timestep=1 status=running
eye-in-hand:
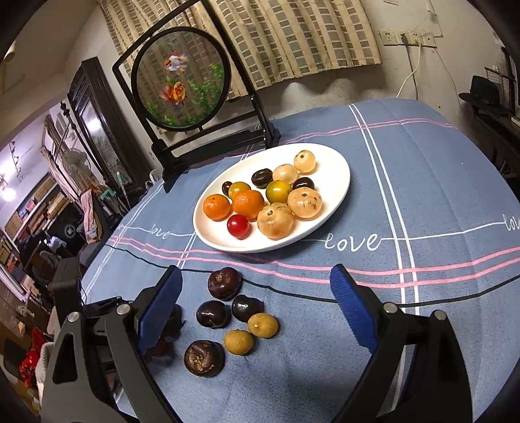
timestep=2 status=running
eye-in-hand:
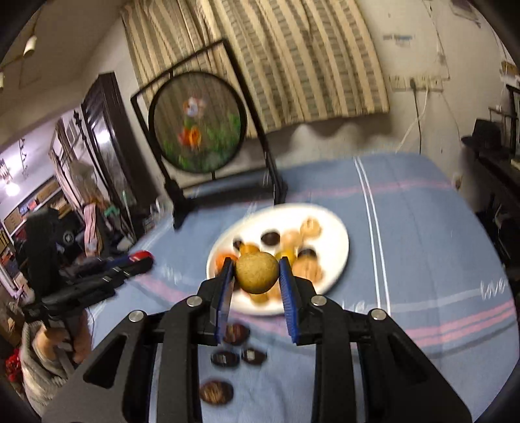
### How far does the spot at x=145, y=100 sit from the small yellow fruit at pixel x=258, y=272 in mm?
1519

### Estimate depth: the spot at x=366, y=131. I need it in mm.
884

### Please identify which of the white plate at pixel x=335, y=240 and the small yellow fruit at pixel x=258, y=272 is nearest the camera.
small yellow fruit

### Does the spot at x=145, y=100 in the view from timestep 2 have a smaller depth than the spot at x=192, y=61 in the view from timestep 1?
no

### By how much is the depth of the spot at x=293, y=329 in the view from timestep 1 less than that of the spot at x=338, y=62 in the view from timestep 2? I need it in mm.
463

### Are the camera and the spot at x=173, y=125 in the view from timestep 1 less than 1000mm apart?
yes

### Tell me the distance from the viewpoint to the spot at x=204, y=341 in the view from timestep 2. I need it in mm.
63

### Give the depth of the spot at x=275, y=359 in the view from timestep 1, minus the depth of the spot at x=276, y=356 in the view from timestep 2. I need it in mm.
-64

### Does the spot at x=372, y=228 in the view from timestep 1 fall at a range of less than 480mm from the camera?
yes

